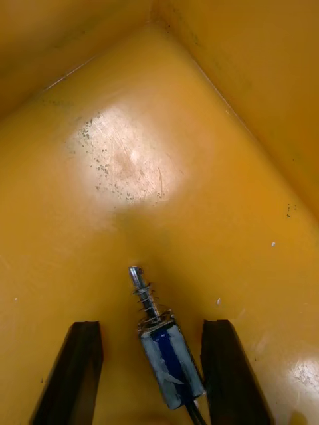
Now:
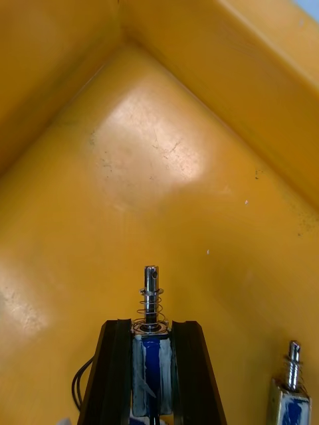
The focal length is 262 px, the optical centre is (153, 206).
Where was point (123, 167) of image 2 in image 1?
[123, 175]
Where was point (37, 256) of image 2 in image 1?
out of view
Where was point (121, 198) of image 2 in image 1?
[114, 215]
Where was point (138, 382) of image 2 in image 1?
moved
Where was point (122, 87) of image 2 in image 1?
[138, 73]
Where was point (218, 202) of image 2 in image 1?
[238, 239]
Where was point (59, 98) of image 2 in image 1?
[52, 67]
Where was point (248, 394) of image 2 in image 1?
out of view
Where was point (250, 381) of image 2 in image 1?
out of view
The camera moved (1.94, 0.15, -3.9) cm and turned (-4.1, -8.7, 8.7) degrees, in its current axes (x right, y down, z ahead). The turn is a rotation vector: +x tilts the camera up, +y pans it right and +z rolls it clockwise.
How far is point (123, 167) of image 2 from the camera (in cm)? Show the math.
In image 1: (123, 175)
Lens distortion: small
Corrected for the turn = (123, 175) rotated by (4.1, 8.7, -8.7) degrees = (157, 158)
Shift in x = 157 − 123 = 34 px
Pixels from centre = 157 − 153 = 4 px
Depth = (focal length × move right − pixels from centre × move ahead) / shift = (262 × 1.94 − 4 × (-3.9)) / 34 = (508.28 − (-15.6)) / 34 = 523.88 / 34 = 15.4 cm
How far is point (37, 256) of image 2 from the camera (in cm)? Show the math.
In image 1: out of view, so can't triangulate
Depth ≈ 15.8 cm
